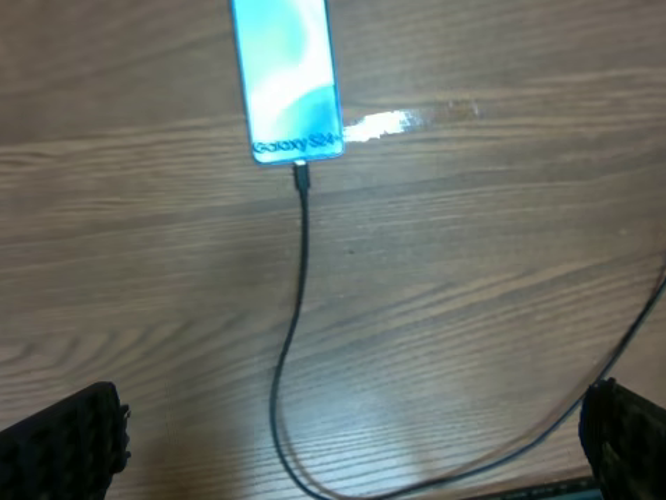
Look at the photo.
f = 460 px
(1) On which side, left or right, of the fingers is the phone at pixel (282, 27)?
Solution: Left.
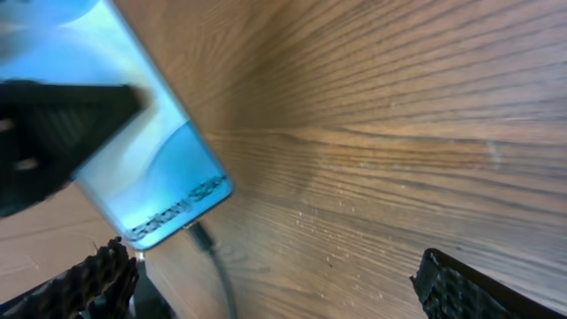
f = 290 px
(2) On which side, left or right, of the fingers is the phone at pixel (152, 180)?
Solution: Left.
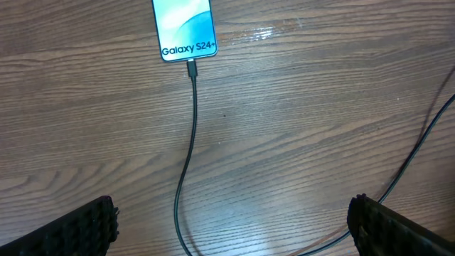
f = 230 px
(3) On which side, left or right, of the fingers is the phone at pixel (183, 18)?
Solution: Left.
